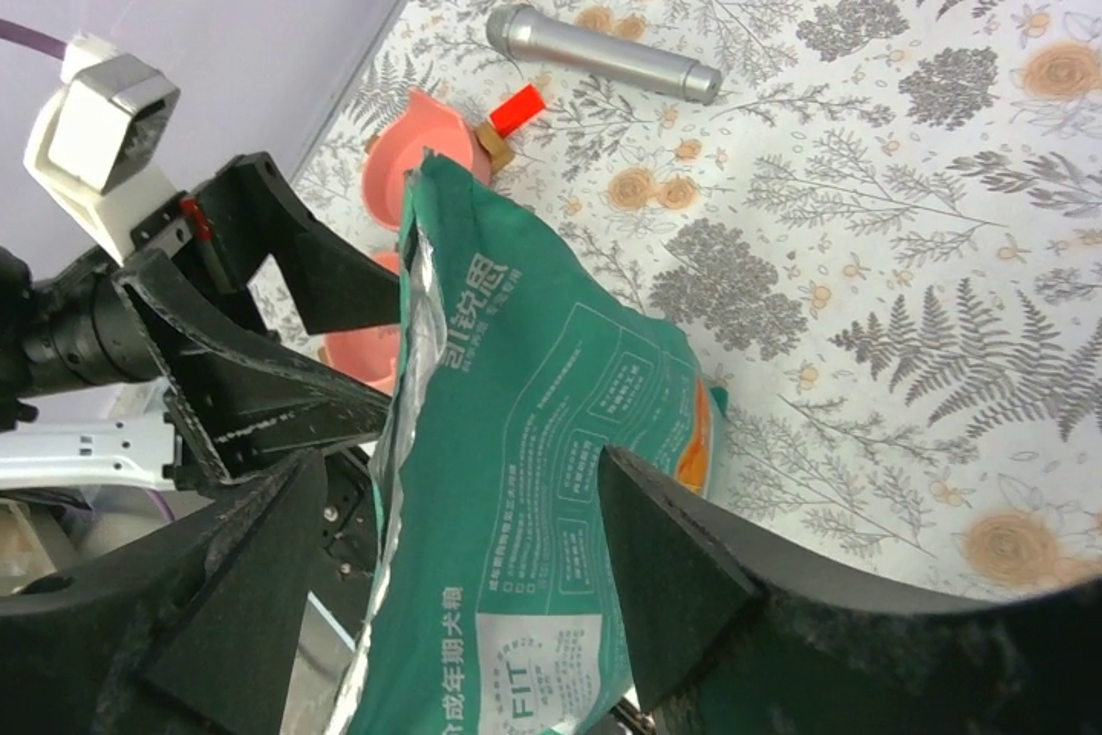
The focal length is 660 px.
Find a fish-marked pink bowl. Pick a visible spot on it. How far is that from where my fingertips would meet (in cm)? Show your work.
Where the fingertips would meet: at (460, 456), depth ≈ 14.9 cm
Fish-marked pink bowl: at (432, 129), depth ≈ 65.2 cm
Forward = object depth − fingertip depth = 65.2 − 14.9 = 50.3 cm
Right of the fingertips ≈ -3.0 cm
Down from the fingertips ≈ -26.0 cm
Straight-line distance = √(forward² + right² + down²) = √(50.3² + (-3.0)² + (-26.0)²) = 56.7 cm
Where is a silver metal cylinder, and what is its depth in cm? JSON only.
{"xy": [531, 37], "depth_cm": 61.2}
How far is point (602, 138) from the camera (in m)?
0.59
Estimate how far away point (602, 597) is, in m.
0.28
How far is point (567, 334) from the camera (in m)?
0.25
